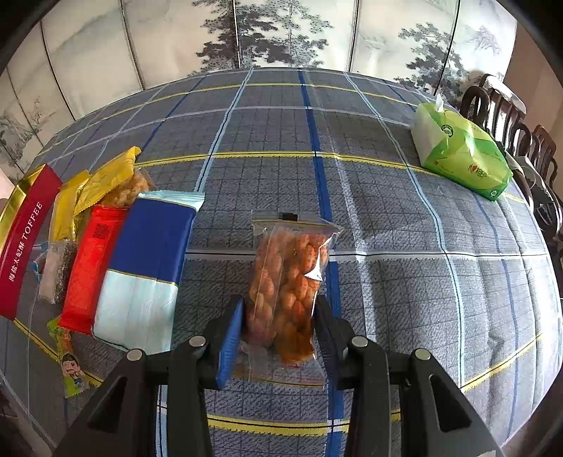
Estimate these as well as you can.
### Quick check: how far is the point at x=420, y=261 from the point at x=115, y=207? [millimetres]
252 mm

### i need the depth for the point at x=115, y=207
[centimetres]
14.8 cm

